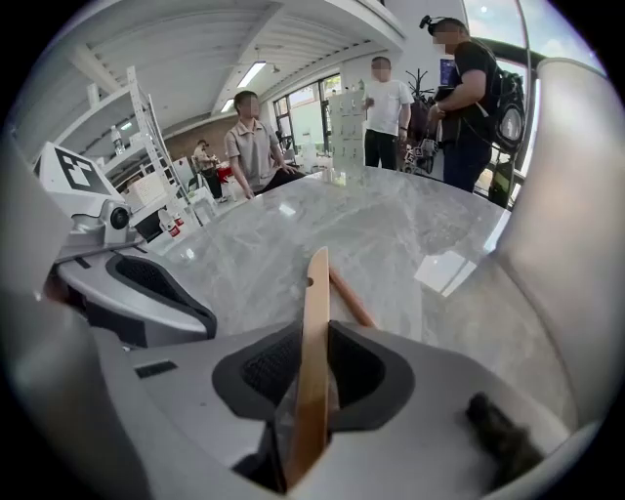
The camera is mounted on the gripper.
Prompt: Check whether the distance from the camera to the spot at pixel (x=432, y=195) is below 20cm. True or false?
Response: false

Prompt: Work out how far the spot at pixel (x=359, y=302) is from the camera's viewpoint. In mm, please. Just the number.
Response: 124

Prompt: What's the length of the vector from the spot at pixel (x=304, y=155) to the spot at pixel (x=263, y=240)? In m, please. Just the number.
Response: 4.708

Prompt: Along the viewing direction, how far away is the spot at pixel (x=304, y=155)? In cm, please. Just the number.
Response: 398.7

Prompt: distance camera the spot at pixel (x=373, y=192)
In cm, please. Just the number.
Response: 27.6

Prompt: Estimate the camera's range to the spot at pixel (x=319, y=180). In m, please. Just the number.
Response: 0.353

